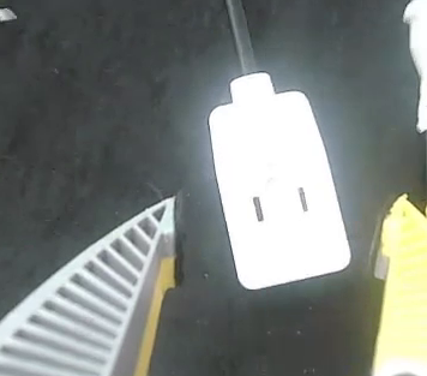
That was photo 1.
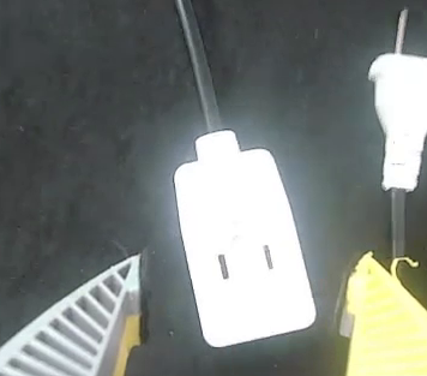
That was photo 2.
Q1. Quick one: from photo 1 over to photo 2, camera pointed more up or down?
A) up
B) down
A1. A)

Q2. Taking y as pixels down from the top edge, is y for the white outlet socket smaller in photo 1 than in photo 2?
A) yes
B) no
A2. A)

